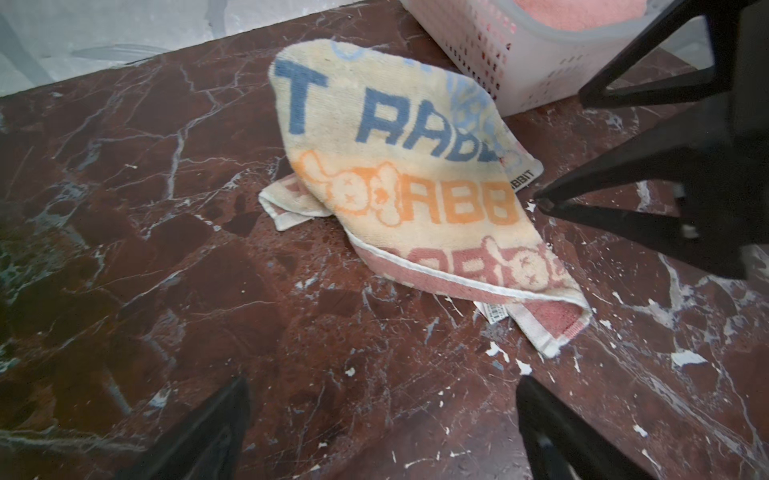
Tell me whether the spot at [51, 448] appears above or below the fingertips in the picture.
below

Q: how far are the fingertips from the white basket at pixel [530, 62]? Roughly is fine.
285 mm

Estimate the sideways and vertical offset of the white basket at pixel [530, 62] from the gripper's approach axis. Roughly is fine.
137 mm to the right, 112 mm up

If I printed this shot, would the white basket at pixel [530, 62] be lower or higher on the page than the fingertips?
higher

